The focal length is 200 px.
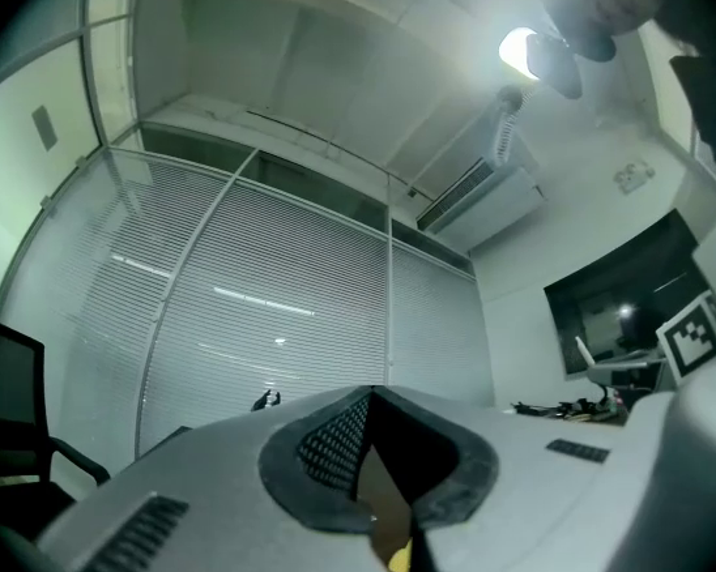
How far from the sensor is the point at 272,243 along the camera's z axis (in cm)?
114.1

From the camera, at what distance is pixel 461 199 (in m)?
1.581

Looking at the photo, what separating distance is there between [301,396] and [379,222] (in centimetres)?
146.1

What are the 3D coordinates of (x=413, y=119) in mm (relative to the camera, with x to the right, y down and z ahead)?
(525, -1654, 1562)

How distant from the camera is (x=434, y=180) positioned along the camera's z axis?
2.170m

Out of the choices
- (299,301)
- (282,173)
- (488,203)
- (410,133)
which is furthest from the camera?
(410,133)

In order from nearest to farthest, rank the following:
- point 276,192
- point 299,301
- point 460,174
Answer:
point 299,301
point 276,192
point 460,174

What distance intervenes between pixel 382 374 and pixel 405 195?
1.837 m

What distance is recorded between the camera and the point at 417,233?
1921 millimetres

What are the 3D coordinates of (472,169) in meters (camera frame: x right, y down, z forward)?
(0.973, -1.019, 1.400)

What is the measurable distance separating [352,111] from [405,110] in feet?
1.715

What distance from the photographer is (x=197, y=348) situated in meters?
0.757

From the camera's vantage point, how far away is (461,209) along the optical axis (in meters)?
1.719

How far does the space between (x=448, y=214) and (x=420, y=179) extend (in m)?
0.745

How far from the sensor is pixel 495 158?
3.673 feet

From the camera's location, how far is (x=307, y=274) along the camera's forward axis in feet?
3.859

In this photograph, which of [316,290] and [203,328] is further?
[316,290]

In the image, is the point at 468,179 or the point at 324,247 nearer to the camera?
the point at 324,247

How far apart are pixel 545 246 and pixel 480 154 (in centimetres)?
121.3

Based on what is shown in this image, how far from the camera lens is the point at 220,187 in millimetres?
1099

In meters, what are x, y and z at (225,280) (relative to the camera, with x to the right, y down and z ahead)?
(-0.693, -0.031, 0.932)

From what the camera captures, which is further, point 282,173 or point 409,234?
point 409,234

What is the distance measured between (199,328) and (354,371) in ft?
2.747
